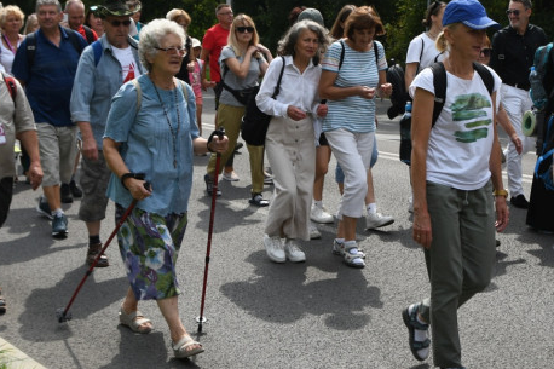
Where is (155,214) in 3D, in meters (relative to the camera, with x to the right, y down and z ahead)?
(-0.68, 0.17, 5.24)

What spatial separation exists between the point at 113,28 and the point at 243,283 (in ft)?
7.77

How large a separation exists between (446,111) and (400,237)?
3.41 meters

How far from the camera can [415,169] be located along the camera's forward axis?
4428mm

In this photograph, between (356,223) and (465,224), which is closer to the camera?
(465,224)

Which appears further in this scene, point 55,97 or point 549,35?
point 549,35

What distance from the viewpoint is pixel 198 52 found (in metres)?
13.3

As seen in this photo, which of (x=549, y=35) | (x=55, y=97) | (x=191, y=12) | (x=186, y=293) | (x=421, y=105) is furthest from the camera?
(x=191, y=12)

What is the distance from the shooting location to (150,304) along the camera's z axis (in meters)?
6.35

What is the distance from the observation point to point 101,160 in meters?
7.21

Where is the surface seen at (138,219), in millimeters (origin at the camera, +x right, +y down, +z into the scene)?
(-774, 196, 5233)

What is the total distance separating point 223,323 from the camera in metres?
5.81

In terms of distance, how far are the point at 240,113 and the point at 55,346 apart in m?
4.71

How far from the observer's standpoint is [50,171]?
8.36 meters

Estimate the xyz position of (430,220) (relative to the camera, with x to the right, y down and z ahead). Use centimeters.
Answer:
(76, 18, 447)

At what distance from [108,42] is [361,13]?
2.06 meters

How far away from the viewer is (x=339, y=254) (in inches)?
290

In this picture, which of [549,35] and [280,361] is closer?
[280,361]

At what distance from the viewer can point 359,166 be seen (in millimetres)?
7239

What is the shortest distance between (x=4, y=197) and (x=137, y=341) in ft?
5.45

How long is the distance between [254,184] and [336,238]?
233cm

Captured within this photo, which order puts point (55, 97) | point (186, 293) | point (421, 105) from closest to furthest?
point (421, 105) → point (186, 293) → point (55, 97)

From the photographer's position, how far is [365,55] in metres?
7.32
